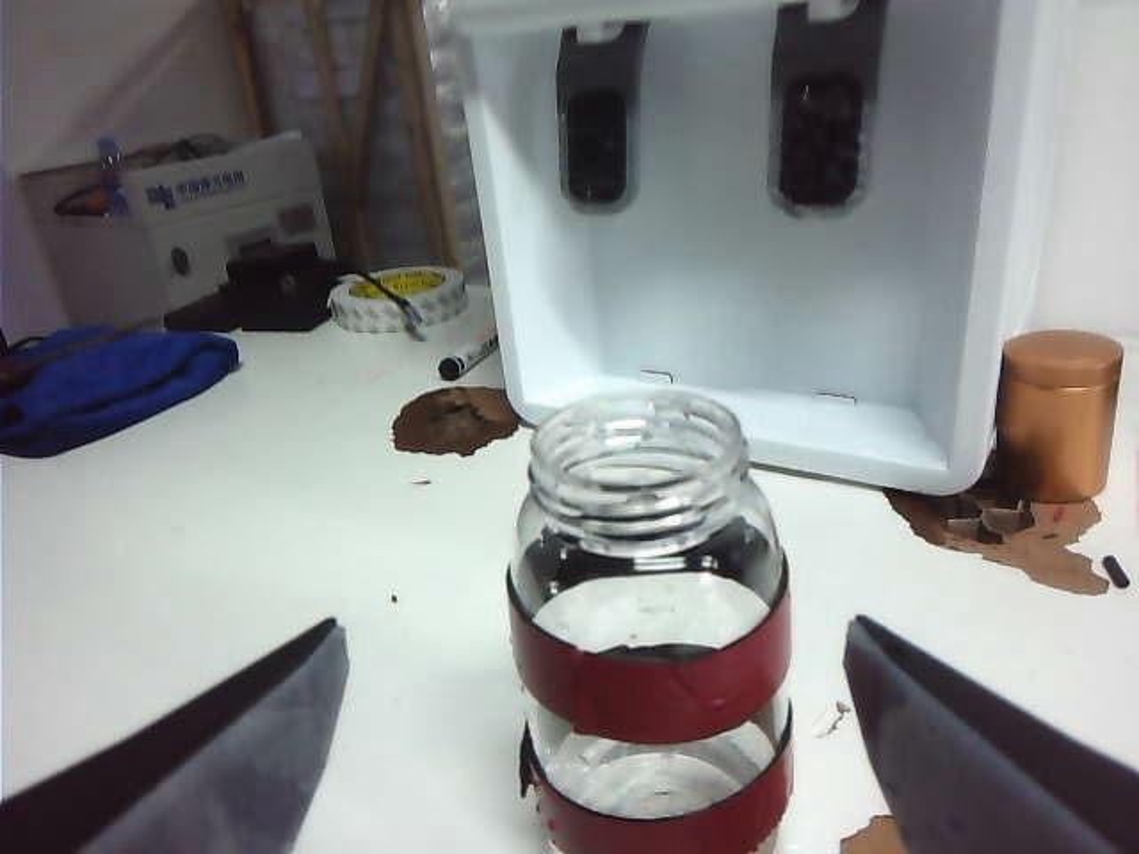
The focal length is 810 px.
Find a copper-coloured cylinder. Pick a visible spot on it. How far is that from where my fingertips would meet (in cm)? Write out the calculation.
Where the fingertips would meet: at (503, 740), depth: about 9.6 cm
Copper-coloured cylinder: at (1059, 415), depth: about 34.8 cm
Ahead = object depth - fingertip depth = 34.8 - 9.6 = 25.2 cm
Right of the fingertips: about 21.4 cm
Down from the fingertips: about -4.1 cm
Straight-line distance = sqrt(ahead^2 + right^2 + down^2) = sqrt(25.2^2 + 21.4^2 + (-4.1)^2) = 33.3 cm
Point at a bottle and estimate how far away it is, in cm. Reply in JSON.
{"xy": [650, 607], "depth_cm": 15.6}
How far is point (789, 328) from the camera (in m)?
0.419
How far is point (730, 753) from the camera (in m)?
0.174
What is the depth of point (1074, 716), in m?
0.257
